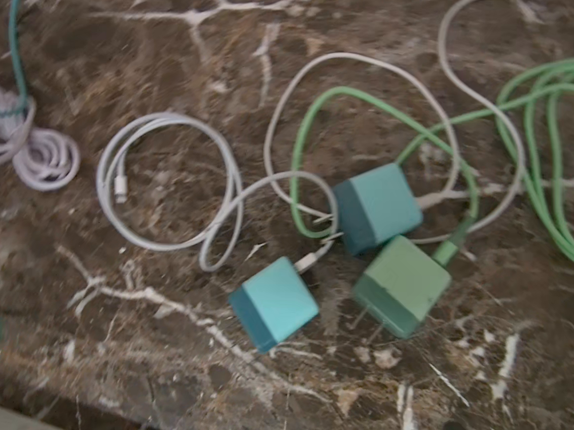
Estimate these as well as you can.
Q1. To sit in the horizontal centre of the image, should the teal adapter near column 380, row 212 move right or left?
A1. left

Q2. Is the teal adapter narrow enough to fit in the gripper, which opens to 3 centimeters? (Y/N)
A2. N

